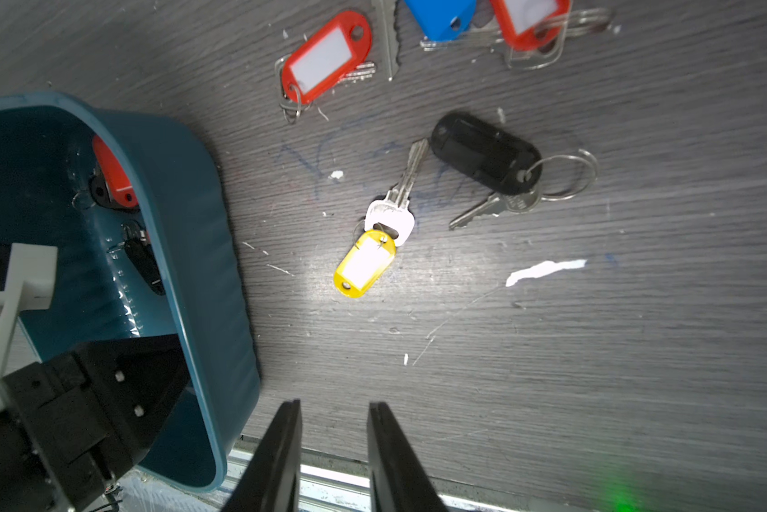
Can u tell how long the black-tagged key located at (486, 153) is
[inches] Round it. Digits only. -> 2
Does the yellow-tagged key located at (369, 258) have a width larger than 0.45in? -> Yes.
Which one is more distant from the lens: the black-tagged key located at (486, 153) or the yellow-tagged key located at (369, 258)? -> yellow-tagged key
